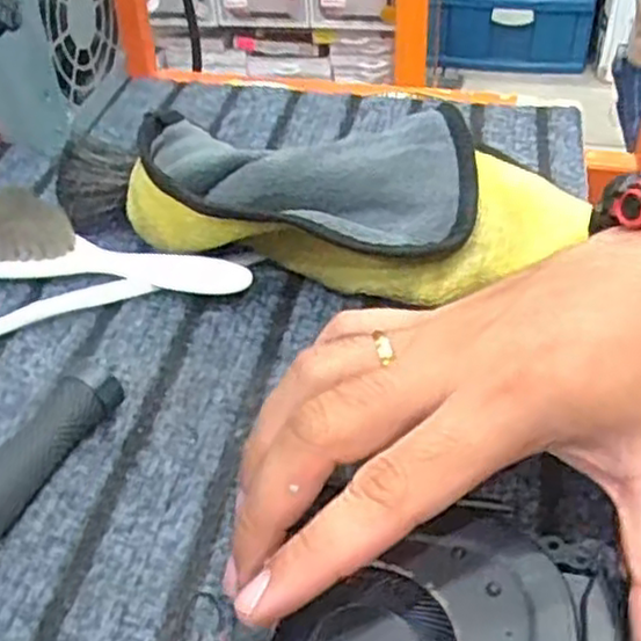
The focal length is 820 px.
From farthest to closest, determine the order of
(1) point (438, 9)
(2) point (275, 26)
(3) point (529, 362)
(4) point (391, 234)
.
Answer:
1. (1) point (438, 9)
2. (2) point (275, 26)
3. (4) point (391, 234)
4. (3) point (529, 362)

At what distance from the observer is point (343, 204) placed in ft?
1.103

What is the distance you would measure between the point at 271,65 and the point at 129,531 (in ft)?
2.785

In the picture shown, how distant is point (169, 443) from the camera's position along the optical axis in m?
0.288

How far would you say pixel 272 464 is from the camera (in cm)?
23.5

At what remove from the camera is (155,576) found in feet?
0.824

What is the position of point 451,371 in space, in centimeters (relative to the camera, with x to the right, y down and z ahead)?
(3.7, 1.4, 23.1)

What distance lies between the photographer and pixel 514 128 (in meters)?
0.433

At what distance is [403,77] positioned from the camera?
3.294 ft

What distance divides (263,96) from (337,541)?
1.049 ft

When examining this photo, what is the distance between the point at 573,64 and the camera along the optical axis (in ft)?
7.290

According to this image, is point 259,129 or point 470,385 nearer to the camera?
point 470,385

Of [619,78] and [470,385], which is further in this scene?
[619,78]

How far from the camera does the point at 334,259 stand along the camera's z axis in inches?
13.08

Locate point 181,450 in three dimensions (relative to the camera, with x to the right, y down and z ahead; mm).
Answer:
(-48, 45, 286)

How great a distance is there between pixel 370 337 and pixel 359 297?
74 millimetres

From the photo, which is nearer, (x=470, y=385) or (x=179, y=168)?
(x=470, y=385)

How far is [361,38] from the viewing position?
0.953 metres

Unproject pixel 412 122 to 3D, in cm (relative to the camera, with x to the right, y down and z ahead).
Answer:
(4.1, -8.8, 35.9)

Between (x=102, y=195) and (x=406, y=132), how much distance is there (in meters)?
0.138

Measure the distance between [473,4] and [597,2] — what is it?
0.385 meters

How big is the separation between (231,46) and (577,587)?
0.890 meters

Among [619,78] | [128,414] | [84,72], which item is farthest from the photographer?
[619,78]
